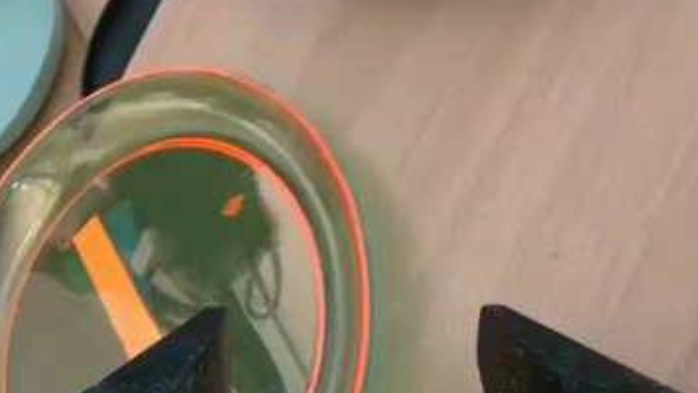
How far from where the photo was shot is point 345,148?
182 millimetres

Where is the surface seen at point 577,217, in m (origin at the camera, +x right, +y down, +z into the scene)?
(0.052, 0.005, 0.150)

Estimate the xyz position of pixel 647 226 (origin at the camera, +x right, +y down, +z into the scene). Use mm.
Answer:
(65, 7, 143)

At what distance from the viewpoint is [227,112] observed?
184 mm

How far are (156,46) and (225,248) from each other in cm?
9.3

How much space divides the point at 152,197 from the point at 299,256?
60mm

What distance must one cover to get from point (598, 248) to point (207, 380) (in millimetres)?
98

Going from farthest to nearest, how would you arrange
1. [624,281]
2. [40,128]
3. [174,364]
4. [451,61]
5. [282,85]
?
[40,128]
[282,85]
[451,61]
[624,281]
[174,364]

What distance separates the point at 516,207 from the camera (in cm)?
15.6

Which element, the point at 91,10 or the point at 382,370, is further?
the point at 91,10

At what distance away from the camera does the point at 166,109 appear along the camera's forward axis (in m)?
0.195

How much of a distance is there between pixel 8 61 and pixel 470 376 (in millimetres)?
514

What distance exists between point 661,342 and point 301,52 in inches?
5.03

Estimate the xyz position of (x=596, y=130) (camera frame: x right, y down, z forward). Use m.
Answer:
(0.058, -0.015, 0.154)

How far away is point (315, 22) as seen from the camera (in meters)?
0.202

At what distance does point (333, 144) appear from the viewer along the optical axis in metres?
0.184

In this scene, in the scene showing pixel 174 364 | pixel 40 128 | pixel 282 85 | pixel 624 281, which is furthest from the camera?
pixel 40 128

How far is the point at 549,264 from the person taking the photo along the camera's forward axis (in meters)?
0.149

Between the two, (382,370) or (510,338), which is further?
(382,370)

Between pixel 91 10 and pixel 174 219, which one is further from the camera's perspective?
pixel 91 10

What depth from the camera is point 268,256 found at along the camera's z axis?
17.3 cm

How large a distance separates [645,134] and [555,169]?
0.068 feet

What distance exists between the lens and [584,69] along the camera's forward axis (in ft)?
0.526
